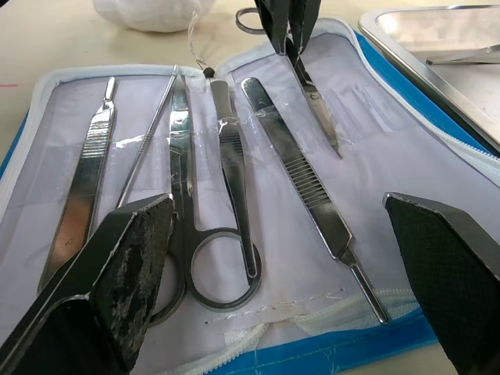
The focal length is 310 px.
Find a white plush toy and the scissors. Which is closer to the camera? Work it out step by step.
White plush toy: at (164, 16), depth ~ 21.0 cm
Scissors: at (186, 241), depth ~ 9.6 cm
Compare the depths: 9.6 < 21.0
Closer: scissors
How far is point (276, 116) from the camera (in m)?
0.14
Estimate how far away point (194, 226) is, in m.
0.10
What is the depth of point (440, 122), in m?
0.12
